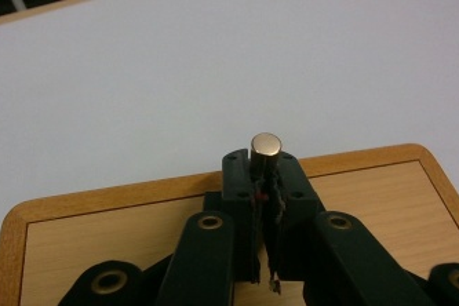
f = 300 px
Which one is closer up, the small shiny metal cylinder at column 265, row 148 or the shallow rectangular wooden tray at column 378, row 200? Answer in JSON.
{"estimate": "small shiny metal cylinder"}
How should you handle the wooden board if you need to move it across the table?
Grip it firmly by its raised or bordered edge and keep it level.
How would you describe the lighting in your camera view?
Rather dim and slightly grainy
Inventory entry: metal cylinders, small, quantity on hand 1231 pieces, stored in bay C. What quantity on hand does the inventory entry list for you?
1231 pieces
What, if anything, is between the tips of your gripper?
A small, shiny metal cylinder is held between the fingertips.
